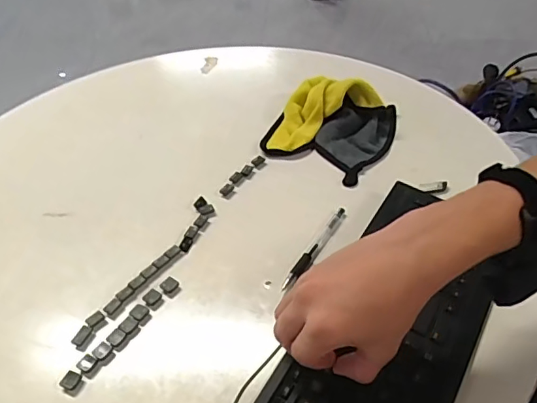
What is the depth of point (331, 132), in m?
0.64
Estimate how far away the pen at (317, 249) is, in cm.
54.9
